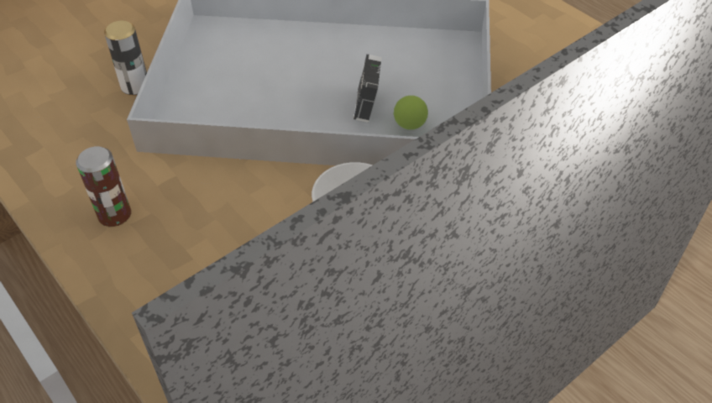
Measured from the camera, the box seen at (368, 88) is 1.31 m away.
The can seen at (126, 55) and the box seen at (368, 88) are 0.43 m apart.
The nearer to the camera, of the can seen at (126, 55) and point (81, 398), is the can seen at (126, 55).
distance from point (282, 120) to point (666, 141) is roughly 0.64 m
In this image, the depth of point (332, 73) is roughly 1.46 m.
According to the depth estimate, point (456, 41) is 1.53 m from the camera.
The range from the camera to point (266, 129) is 1.26 m.
